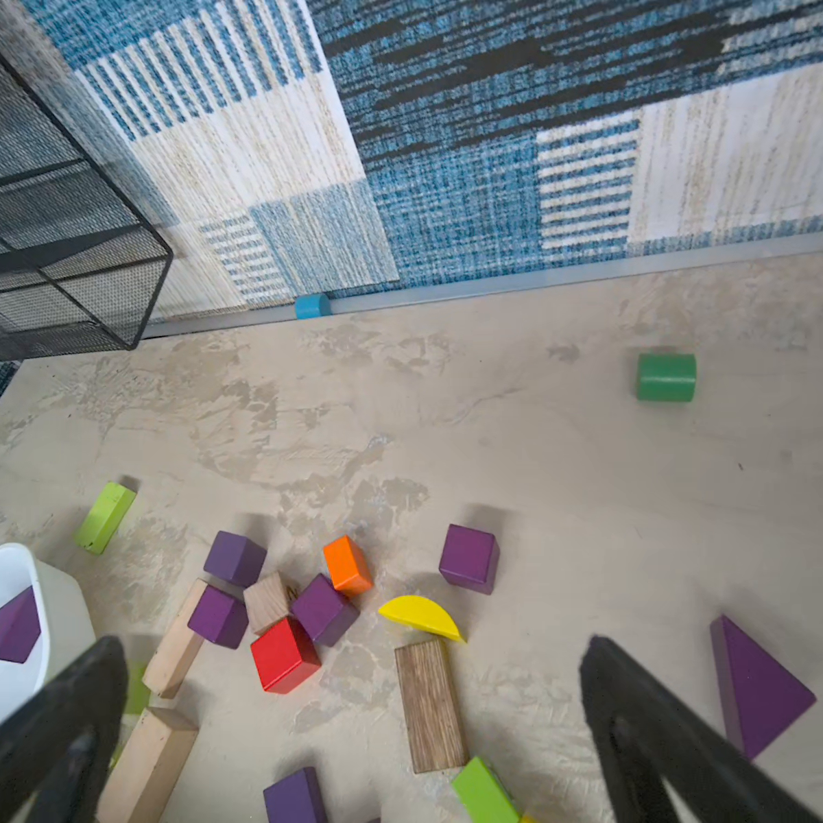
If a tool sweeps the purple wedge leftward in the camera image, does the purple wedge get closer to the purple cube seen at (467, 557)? Yes
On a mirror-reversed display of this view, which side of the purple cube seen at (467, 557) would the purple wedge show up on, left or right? Left
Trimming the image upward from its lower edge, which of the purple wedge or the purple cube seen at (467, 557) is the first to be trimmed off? The purple wedge
